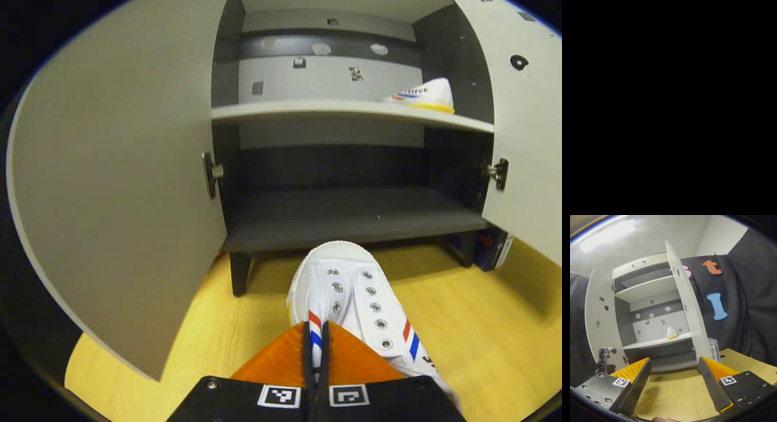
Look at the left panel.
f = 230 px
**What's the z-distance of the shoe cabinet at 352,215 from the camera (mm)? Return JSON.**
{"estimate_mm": 320}

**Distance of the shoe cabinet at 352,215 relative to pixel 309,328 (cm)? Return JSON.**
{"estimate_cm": 23.6}

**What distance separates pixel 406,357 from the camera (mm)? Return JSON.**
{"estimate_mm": 90}

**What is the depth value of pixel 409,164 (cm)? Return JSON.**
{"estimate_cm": 46.3}

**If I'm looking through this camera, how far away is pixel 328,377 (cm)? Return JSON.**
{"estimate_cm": 6.4}

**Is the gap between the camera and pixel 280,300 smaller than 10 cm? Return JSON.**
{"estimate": false}

